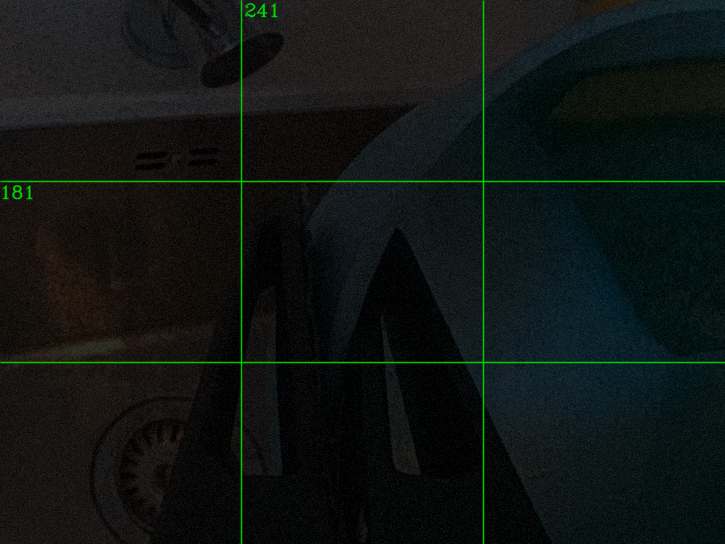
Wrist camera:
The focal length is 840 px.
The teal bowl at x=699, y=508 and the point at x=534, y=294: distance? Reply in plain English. Somewhere around 2.0 inches.
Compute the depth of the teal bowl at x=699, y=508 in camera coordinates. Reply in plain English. The teal bowl at x=699, y=508 sits about 6.6 inches away.
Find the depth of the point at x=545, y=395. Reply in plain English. About 6.9 inches from the camera.
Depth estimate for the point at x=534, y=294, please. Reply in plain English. Looks like 6.8 inches.
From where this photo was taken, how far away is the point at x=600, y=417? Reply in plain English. It's roughly 6.9 inches from the lens.
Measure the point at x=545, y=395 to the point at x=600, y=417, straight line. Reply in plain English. 0.5 inches or so.
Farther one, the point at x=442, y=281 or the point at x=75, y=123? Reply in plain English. The point at x=75, y=123, it's more distant.
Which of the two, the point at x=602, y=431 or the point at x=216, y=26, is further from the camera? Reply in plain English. My answer is the point at x=216, y=26.
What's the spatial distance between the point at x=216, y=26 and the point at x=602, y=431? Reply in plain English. About 12.2 inches.
